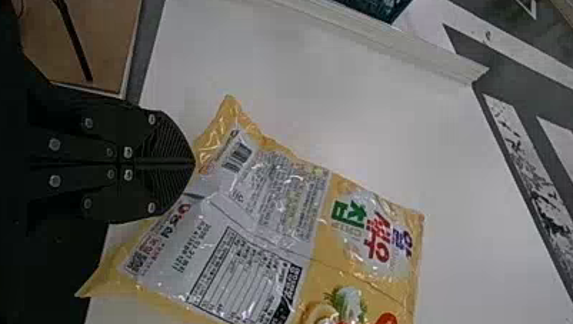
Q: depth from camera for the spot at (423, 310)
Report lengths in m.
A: 0.326
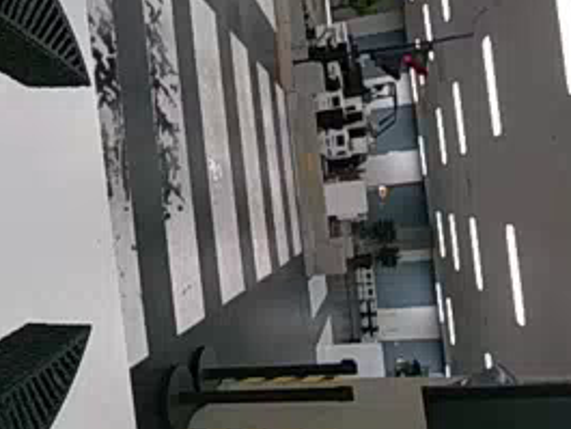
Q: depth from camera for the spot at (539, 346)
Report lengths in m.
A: 5.408
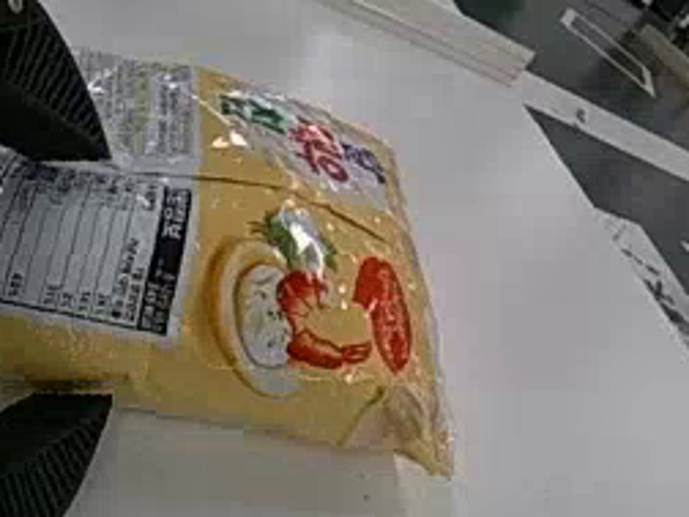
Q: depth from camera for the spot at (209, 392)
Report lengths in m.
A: 0.188
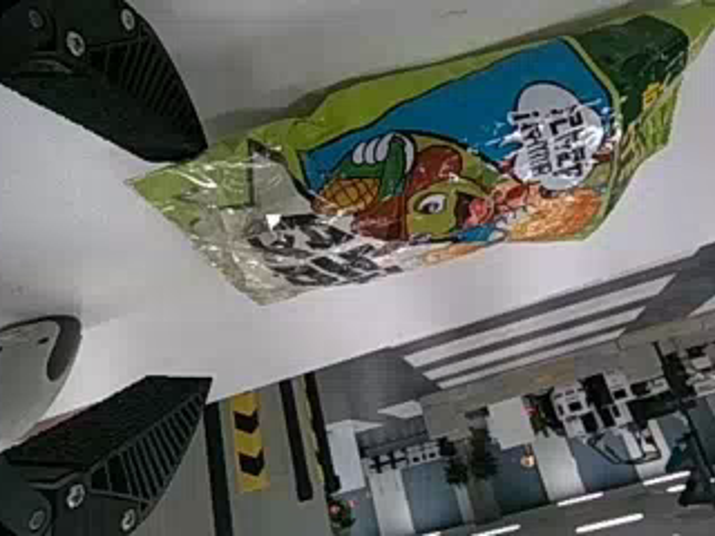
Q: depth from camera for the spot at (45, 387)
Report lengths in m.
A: 0.294
